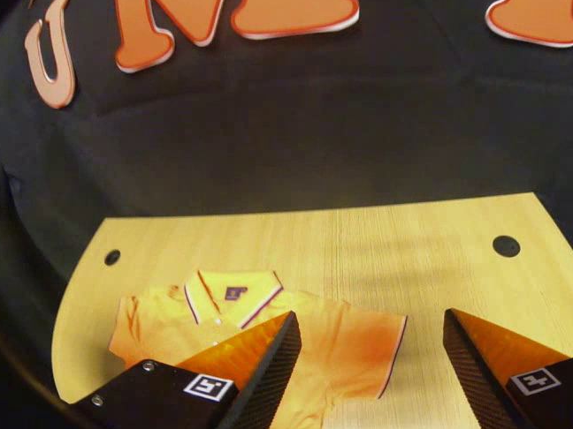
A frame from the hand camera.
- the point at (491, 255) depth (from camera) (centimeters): 36.7
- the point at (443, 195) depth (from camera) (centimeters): 47.1
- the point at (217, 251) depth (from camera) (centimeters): 53.7
